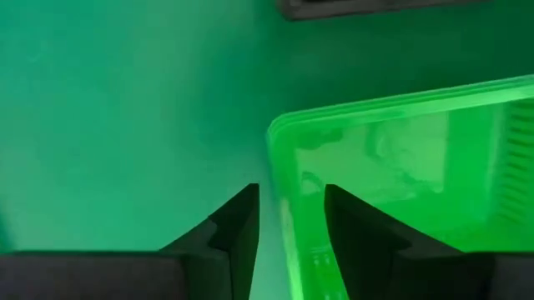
Tell me whether the green basket @ column 427, row 151 sits left of the fingers.
a. Yes b. No
b

From the fingertips, how far forward (along the gripper axis) is the green basket @ column 427, row 151?
a. 52 mm b. 25 mm
a

Give the vertical distance between the gripper's pointing direction and the green basket @ column 427, row 151 in the hand-mounted camera view.
up by 2 mm

